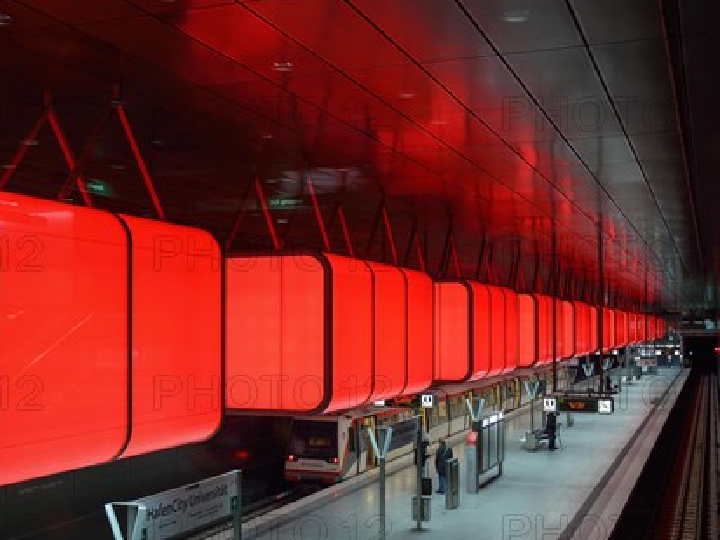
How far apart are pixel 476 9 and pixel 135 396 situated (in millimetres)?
2253

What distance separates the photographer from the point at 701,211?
1243 centimetres

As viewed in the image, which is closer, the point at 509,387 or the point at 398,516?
the point at 398,516

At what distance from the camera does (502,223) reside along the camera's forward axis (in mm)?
12756

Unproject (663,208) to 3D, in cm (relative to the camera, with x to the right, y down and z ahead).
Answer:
(395, -80, 1174)

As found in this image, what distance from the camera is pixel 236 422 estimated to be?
24.4 m

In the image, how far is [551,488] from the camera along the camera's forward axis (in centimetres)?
1770

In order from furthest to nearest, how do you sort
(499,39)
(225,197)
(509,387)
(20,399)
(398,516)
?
1. (509,387)
2. (398,516)
3. (225,197)
4. (499,39)
5. (20,399)

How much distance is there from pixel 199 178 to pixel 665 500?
20.5 meters

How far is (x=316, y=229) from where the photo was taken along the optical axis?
47.8 ft

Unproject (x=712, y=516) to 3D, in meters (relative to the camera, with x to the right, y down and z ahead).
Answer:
(8.73, 6.13, 22.11)

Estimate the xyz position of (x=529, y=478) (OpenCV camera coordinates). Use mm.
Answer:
(3650, 4505, 19129)

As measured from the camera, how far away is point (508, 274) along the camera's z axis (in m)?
23.2

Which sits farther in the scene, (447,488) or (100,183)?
(447,488)

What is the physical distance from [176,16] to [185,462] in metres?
18.8

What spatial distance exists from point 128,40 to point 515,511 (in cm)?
1284

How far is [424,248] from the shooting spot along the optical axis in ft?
53.7

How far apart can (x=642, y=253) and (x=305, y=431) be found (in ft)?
30.0

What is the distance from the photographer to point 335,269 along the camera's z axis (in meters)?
5.40

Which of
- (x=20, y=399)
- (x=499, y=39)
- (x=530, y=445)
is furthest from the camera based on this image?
(x=530, y=445)

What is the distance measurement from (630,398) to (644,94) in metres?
37.8

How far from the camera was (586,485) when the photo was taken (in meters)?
18.0

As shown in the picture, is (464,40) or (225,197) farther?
(225,197)
